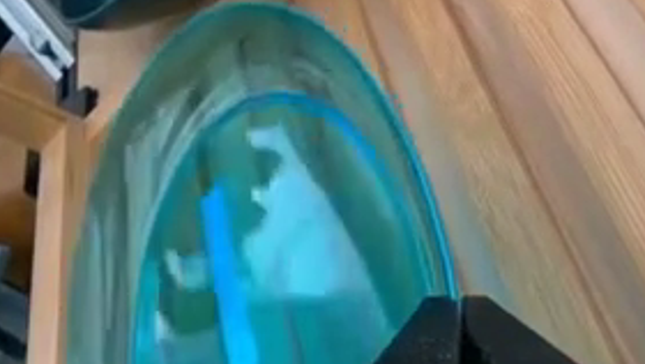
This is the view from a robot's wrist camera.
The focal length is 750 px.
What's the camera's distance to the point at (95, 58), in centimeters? The estimated depth of the point at (95, 58) from the camera is 38.3 centimeters.
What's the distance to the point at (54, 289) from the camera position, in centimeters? Relative to the camera, the point at (54, 289) sits at a depth of 27.9 centimeters.
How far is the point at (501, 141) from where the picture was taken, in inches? The point at (501, 141) has a depth from the camera of 6.8 inches.
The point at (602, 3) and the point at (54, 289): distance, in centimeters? In the real scene, the point at (602, 3) and the point at (54, 289) are separated by 21.2 centimeters, point to point.
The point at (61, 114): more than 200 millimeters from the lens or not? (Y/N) Y
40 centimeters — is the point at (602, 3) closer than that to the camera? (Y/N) Y
